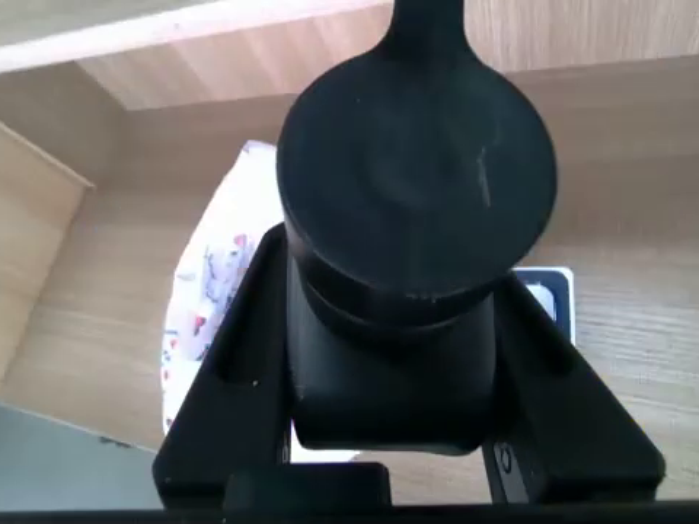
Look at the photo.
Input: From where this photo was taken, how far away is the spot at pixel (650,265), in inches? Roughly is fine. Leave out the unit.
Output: 16
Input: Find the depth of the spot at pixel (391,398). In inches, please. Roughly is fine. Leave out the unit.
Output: 3
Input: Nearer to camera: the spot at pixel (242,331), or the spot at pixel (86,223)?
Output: spot at pixel (242,331)
